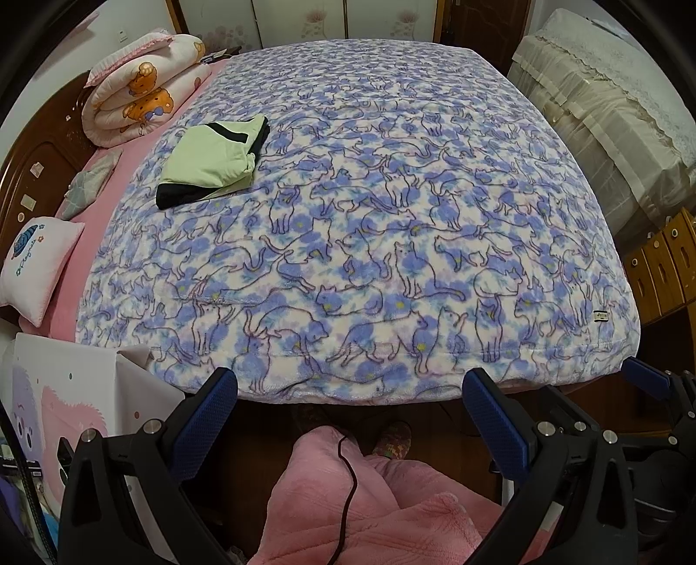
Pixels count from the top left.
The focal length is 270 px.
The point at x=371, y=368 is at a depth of 39.0 centimetres.
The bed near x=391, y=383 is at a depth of 38.8 centimetres.
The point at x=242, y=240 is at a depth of 48.3 centimetres.
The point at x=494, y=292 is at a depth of 41.8 centimetres.
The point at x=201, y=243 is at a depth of 48.3 centimetres.
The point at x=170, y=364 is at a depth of 39.4 centimetres.
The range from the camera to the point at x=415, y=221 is 47.9 centimetres.
